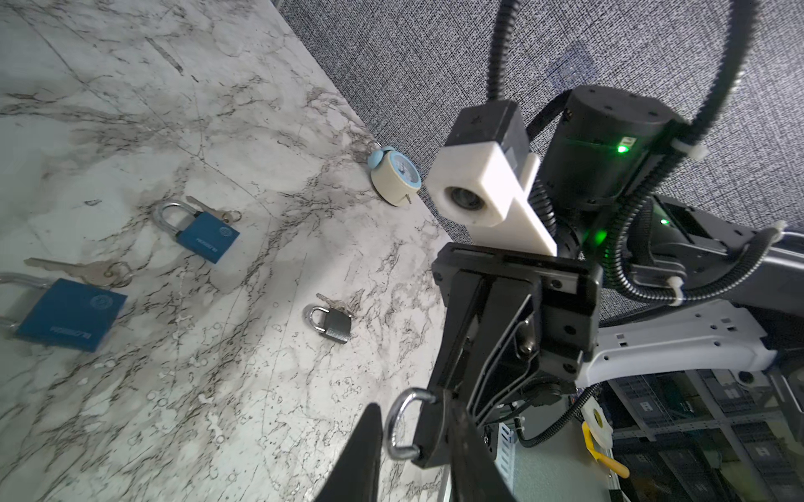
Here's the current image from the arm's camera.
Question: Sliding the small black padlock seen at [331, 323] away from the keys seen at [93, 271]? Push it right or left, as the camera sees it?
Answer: Right.

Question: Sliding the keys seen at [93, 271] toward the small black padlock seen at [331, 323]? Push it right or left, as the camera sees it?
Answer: Right.

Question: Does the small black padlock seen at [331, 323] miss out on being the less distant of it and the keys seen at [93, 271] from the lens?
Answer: Yes.

